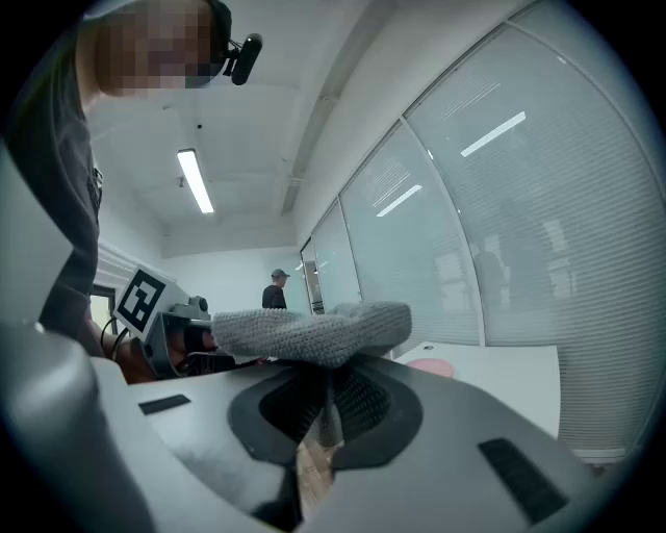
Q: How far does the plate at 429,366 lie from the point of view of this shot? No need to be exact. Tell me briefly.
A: That's 0.6 m.
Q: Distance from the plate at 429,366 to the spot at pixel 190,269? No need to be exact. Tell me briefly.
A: 3.8 m or so.
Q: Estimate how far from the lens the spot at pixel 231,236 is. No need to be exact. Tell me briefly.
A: Around 3.0 m.
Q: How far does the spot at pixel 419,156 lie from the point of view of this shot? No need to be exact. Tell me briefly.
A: Approximately 0.8 m.
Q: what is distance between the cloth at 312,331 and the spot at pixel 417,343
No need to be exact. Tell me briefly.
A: 1.3 m
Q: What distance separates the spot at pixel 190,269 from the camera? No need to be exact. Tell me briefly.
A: About 2.5 m.
